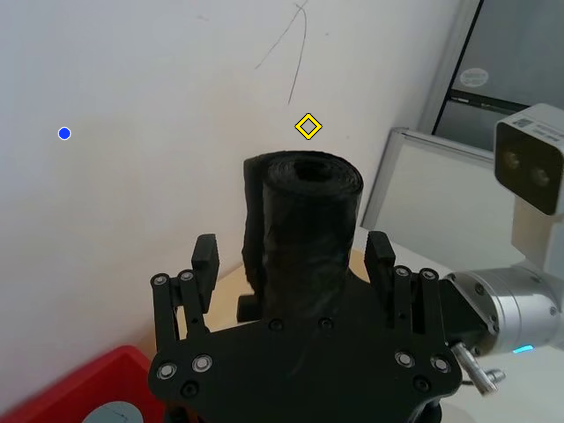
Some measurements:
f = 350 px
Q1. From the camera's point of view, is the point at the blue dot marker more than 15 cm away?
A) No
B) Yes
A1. B

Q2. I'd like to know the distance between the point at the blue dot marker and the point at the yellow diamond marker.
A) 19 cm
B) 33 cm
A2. B

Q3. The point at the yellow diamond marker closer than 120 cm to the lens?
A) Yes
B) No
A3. A

